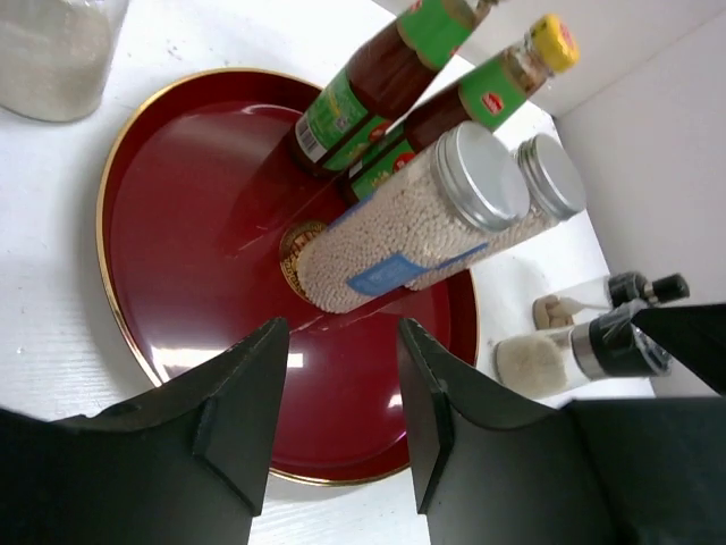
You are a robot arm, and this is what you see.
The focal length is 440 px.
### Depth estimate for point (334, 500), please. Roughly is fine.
About 27 cm.

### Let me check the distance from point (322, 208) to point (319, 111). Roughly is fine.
About 7 cm, straight-line.

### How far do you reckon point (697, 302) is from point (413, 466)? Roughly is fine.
I get 74 cm.

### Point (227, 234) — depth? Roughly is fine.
29 cm or so.

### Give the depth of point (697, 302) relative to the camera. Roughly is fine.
Its depth is about 66 cm.

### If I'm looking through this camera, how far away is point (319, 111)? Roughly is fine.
Roughly 32 cm from the viewpoint.

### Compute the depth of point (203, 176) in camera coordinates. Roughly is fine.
Roughly 29 cm.

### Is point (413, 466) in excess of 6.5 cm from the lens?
yep

